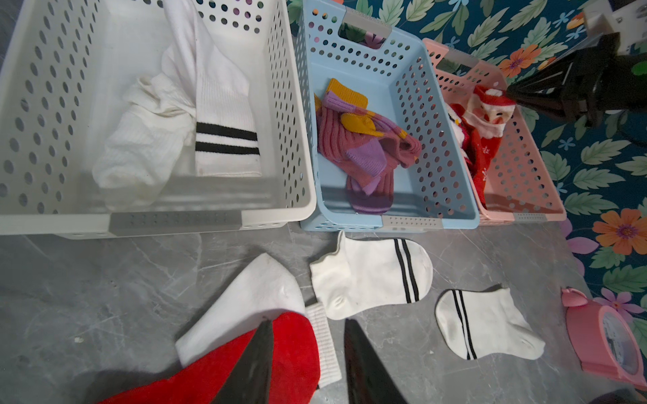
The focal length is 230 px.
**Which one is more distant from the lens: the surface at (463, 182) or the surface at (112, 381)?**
surface at (463, 182)

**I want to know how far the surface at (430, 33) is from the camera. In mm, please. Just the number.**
445

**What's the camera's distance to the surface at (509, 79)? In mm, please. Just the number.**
581

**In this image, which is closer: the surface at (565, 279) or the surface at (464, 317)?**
surface at (464, 317)

